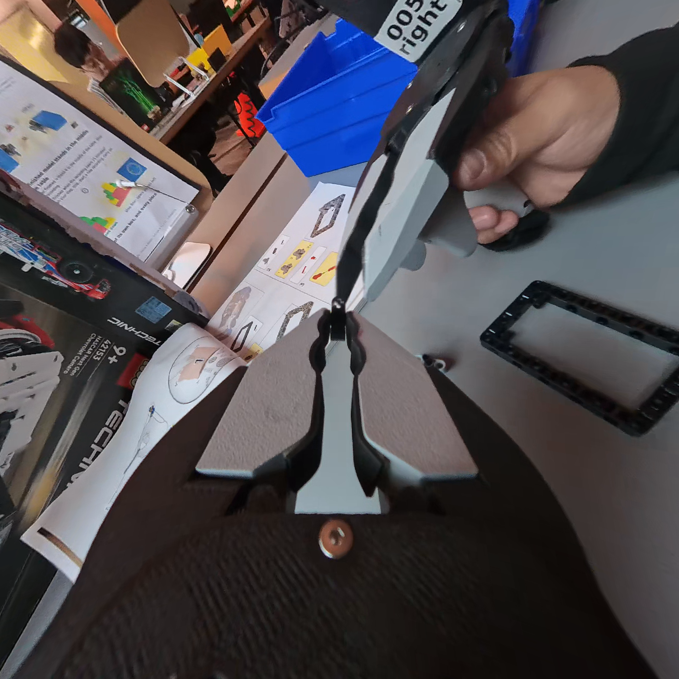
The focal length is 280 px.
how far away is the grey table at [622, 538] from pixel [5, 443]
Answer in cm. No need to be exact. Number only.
44
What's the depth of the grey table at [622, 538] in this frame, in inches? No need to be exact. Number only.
5
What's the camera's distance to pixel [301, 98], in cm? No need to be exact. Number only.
33
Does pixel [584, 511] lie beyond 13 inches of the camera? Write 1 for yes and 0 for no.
0
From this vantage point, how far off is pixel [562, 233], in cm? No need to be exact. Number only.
20
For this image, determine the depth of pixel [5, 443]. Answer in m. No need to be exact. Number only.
0.25
